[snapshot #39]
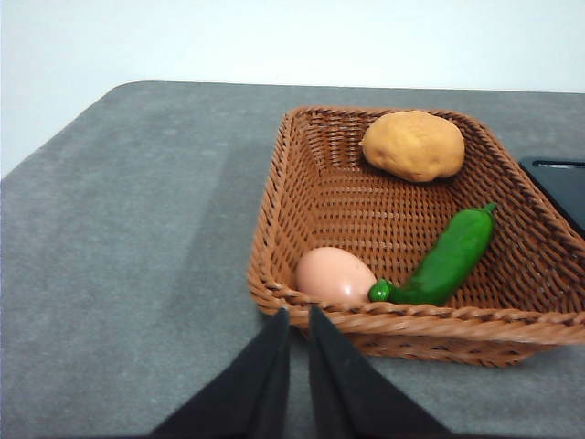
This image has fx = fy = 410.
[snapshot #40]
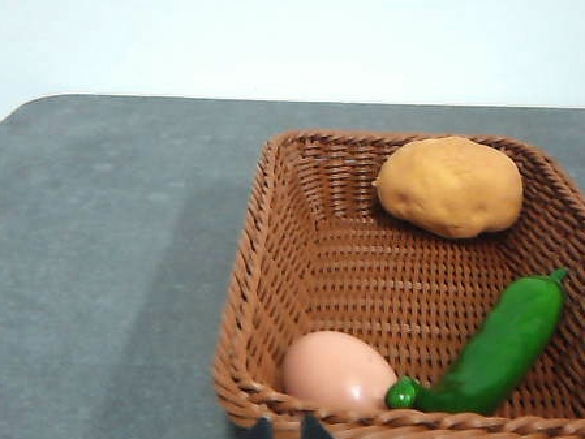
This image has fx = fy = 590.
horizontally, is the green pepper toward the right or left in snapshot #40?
right
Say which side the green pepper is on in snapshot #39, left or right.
right
